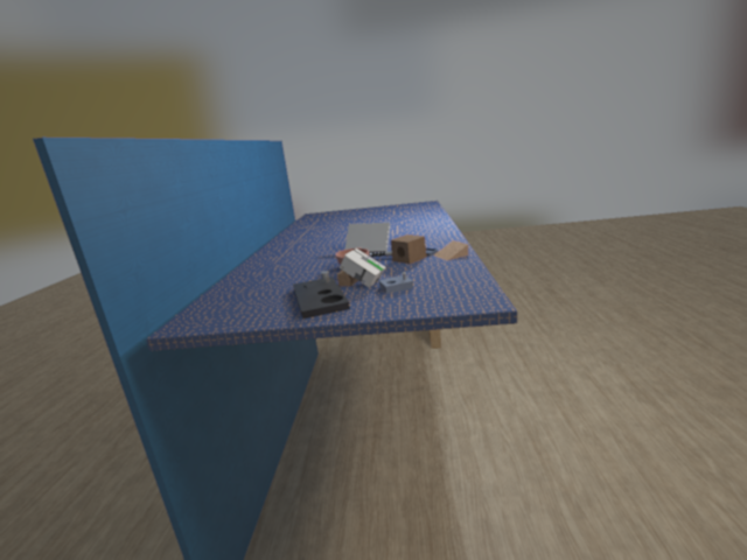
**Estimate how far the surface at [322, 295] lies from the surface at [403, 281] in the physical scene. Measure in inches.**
7.7 inches

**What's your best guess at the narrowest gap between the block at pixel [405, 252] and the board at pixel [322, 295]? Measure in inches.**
8.8 inches

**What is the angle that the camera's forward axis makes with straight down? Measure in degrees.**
71 degrees

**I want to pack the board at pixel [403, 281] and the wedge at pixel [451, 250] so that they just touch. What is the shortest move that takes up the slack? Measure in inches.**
7.9 inches

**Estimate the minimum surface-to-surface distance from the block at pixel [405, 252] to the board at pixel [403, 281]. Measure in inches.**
6.0 inches

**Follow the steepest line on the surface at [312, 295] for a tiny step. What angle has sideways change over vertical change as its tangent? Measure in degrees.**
90 degrees

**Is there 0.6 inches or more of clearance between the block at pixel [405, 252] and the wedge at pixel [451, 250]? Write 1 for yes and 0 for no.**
1

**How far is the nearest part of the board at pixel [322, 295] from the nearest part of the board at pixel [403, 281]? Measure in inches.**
3.9 inches

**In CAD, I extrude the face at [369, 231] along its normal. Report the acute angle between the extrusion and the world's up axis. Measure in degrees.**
50 degrees

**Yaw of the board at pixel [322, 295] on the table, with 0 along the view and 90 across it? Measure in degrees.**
14 degrees

